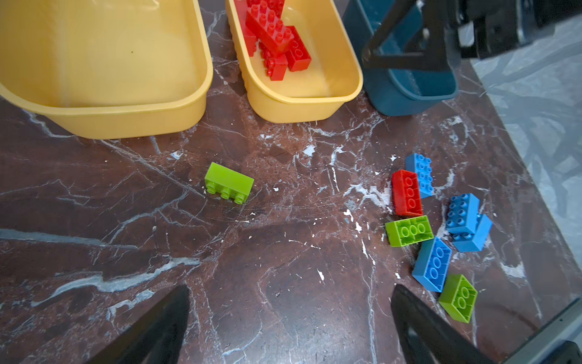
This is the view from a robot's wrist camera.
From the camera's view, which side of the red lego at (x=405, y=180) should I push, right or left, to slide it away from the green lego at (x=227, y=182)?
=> Left
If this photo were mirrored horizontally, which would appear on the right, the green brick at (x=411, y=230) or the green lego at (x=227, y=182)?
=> The green lego
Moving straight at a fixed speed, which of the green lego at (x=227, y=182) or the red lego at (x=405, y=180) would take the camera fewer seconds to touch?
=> The green lego
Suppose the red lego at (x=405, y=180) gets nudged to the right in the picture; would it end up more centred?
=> No
